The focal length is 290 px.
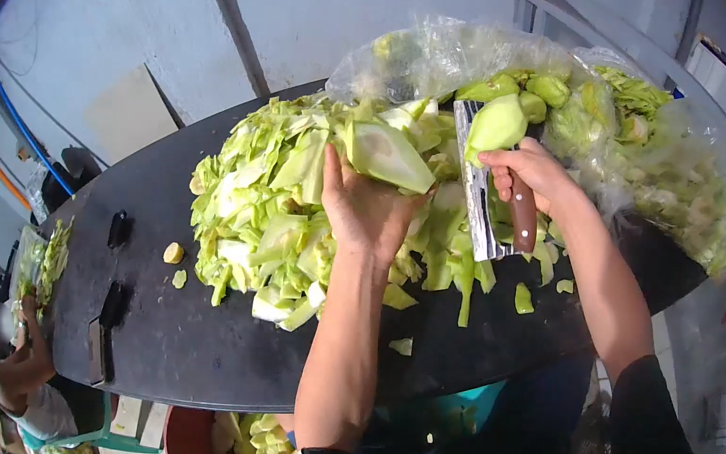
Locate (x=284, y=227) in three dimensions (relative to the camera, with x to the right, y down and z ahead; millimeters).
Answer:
(-105, 0, 379)

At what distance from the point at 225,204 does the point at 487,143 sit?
39.1 cm

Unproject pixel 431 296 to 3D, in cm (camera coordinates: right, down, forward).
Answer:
(8.9, 9.1, 36.7)

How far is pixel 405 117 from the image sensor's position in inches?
16.77

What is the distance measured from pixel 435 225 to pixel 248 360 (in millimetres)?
324

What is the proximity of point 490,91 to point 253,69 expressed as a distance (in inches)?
44.70

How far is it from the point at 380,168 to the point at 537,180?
0.578 ft

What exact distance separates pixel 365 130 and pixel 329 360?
0.831ft

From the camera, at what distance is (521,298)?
0.339 metres

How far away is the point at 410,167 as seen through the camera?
0.326 meters

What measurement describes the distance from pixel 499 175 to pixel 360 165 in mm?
166

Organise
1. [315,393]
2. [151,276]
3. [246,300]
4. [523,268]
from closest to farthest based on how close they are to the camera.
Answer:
[315,393] < [523,268] < [246,300] < [151,276]

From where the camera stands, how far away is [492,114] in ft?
1.034

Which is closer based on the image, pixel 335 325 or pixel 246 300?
pixel 335 325

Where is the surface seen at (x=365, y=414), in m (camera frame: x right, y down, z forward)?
(0.000, 0.205, 0.272)

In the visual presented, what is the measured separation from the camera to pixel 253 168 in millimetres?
407

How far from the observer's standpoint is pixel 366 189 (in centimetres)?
31.0

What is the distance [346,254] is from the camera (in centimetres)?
28.0

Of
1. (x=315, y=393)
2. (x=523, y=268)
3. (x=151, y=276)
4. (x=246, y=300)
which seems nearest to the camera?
(x=315, y=393)

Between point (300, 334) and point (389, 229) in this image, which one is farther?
point (300, 334)

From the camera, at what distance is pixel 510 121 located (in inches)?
11.96

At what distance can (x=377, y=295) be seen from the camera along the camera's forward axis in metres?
0.291
